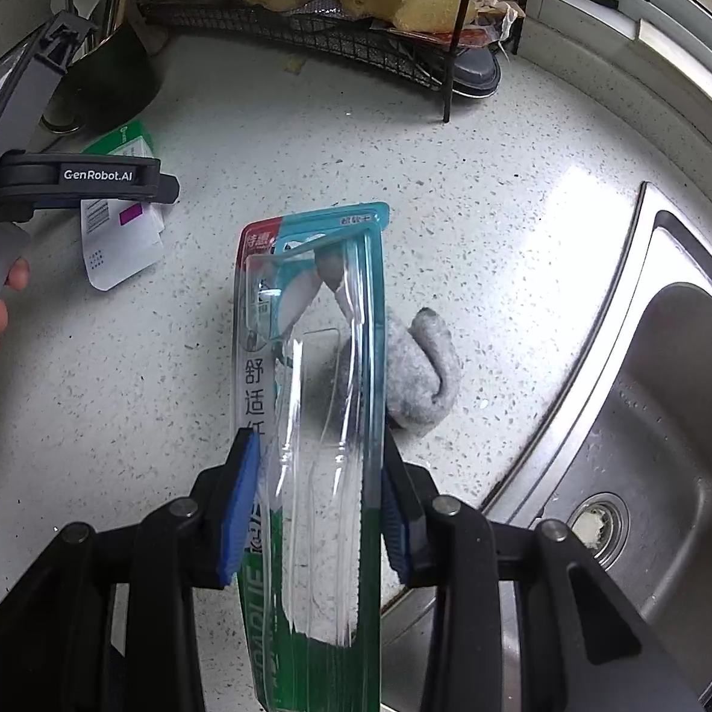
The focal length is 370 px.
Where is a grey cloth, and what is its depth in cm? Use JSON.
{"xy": [423, 376], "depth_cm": 13.7}
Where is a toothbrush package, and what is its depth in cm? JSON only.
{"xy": [309, 283], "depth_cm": 12.5}
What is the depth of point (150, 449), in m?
0.179
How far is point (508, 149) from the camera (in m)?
0.192
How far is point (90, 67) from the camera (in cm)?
19.2
